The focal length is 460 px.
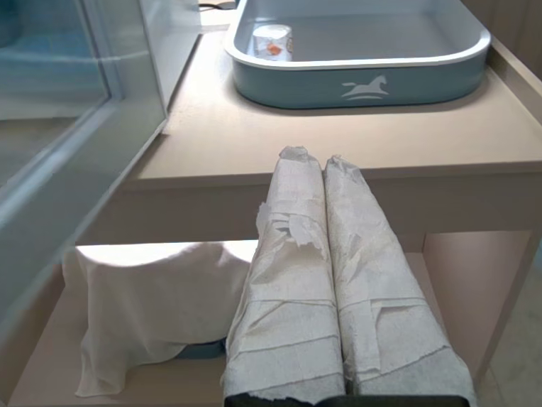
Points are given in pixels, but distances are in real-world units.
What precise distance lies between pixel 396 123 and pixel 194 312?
1.534 feet

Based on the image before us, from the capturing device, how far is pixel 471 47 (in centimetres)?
54.9

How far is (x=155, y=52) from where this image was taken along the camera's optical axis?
1.722ft

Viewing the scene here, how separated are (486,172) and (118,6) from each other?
40.6 cm

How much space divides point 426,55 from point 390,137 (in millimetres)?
245

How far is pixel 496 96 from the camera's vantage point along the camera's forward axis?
1.846 ft

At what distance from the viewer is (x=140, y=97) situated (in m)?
0.509

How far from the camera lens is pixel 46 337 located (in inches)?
36.77

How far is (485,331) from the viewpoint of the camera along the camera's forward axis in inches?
27.26

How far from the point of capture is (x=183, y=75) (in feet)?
2.181

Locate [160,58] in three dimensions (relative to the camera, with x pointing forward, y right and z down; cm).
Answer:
(54.3, -12.9, -16.9)

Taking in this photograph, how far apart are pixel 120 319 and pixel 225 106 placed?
430 mm

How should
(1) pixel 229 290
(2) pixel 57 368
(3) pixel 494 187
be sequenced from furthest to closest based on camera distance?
(2) pixel 57 368, (1) pixel 229 290, (3) pixel 494 187

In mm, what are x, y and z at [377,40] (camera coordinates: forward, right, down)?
(742, 172, -263)

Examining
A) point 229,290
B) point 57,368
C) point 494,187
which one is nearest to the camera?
point 494,187

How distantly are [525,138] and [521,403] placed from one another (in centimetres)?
98.5

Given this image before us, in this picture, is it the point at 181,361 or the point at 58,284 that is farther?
the point at 58,284

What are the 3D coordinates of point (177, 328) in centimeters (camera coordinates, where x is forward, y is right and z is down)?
(80.7, -16.4, 21.7)

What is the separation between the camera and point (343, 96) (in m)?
0.560

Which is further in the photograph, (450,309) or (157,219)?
(450,309)

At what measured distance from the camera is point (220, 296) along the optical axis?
76.3cm

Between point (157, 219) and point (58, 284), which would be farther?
point (58, 284)

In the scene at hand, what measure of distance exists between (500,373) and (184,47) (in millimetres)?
1162
